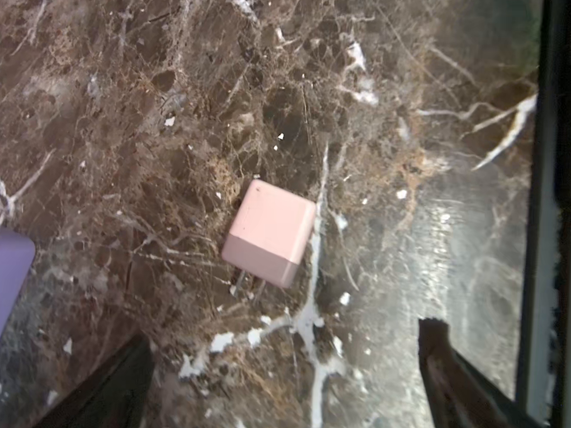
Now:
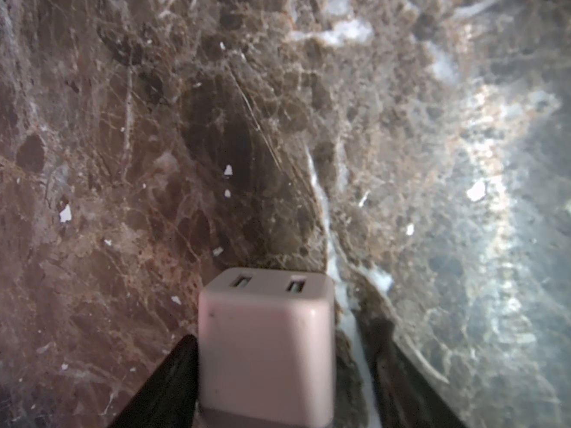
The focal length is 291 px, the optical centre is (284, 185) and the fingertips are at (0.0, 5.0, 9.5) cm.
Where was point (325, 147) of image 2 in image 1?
[337, 145]
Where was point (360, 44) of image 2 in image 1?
[370, 105]
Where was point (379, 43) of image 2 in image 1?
[379, 108]
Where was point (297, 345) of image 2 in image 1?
[298, 218]
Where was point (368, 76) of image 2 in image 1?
[369, 121]
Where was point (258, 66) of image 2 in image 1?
[318, 93]
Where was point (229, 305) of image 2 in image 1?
[268, 188]
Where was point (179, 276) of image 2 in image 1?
[227, 182]
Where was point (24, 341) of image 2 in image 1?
[97, 187]
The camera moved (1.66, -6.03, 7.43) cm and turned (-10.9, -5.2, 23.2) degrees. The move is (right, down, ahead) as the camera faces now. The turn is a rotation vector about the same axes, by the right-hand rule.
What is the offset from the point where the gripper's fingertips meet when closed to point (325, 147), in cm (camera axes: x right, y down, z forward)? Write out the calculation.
Match in image 1: (337, 145)
Lens distortion: small
With the camera's turn undone = (337, 145) rotated by (10.9, 5.2, -23.2) degrees = (334, 62)
Shift in y = 62 - 147 = -85 px
Pixels from centre = 62 - 185 = -123 px
Depth = (focal length · move down - pixels from centre · move ahead) / shift = (291 · (-6.03) - (-123) · 7.43) / (-85) = (-1754.73 - (-913.89)) / (-85) = -840.84 / (-85) = 9.9 cm
Right of the camera = (x - centre x) · depth / focal length = (325 - 284) · 9.9 / 291 = 1.4 cm
Down from the camera = (y - centre y) · depth / focal length = (147 - 185) · 9.9 / 291 = -1.3 cm
From the fingertips = (right, down, depth) - fingertips = (1.4, -1.3, 9.9) - (0.0, 5.0, 9.5) = (1.4, -6.3, 0.4) cm
Would closing now pinch that exact spot? no
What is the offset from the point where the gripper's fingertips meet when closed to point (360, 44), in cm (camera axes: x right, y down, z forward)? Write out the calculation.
Match in image 1: (370, 105)
Lens distortion: small
With the camera's turn undone = (370, 105) rotated by (10.9, 5.2, -23.2) degrees = (352, 2)
Shift in y = 2 - 44 = -42 px
Pixels from centre = 2 - 185 = -183 px
Depth = (focal length · move down - pixels from centre · move ahead) / shift = (291 · (-6.03) - (-183) · 7.43) / (-42) = (-1754.73 - (-1359.69)) / (-42) = -395.04 / (-42) = 9.4 cm
Right of the camera ≈ 2.4 cm
Down from the camera ≈ -4.2 cm
From the fingertips = (right, down, depth) - fingertips = (2.4, -4.2, 9.4) - (0.0, 5.0, 9.5) = (2.4, -9.2, -0.1) cm
Would closing now pinch that exact spot? no
